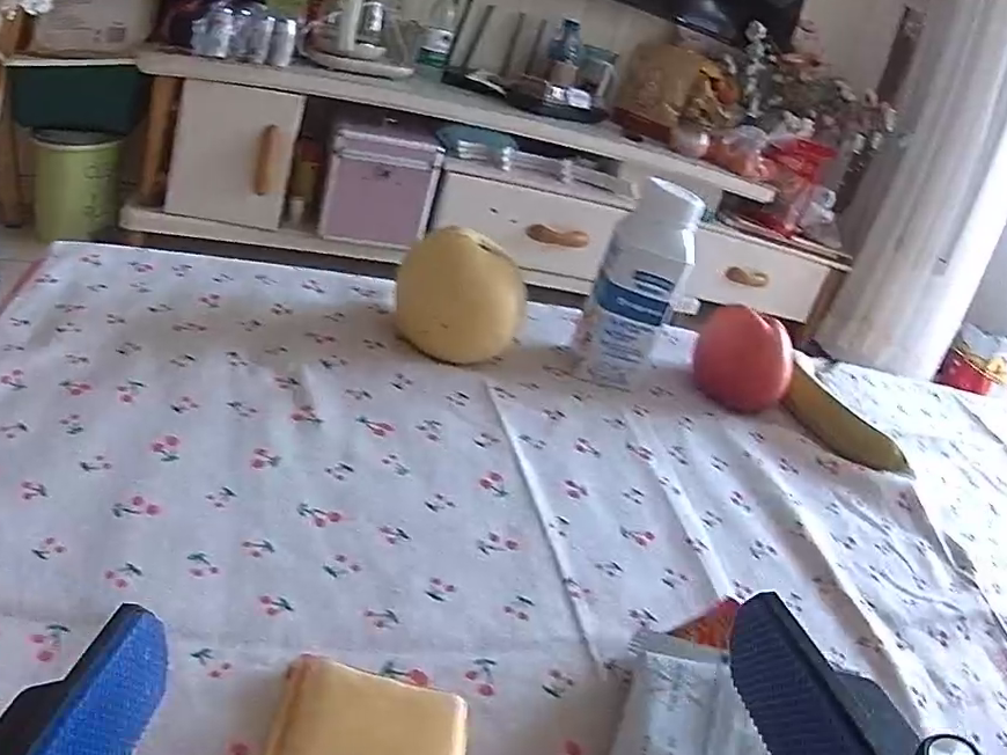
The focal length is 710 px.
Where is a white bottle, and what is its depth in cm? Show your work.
Pixel: (638, 302)
Edge pixels: (597, 267), (680, 302)
Apparent span = √((680 − 597)² + (302 − 267)²) = 90 px
Real span ≈ 5.7 cm
Distance = focal length × real span / apparent span = 710 × 5.7 / 90 = 45.0 cm
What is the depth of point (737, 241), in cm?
160.0
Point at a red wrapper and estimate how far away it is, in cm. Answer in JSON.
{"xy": [704, 621], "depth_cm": 26.9}
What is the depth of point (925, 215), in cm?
152.3
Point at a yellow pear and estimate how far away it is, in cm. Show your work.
Pixel: (461, 293)
Edge pixels: (395, 281), (526, 313)
Apparent span = √((526 − 395)² + (313 − 281)²) = 135 px
Real span ≈ 8.0 cm
Distance = focal length × real span / apparent span = 710 × 8.0 / 135 = 42.1 cm
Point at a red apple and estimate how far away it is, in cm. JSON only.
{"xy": [744, 357], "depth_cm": 45.8}
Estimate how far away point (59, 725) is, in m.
0.073
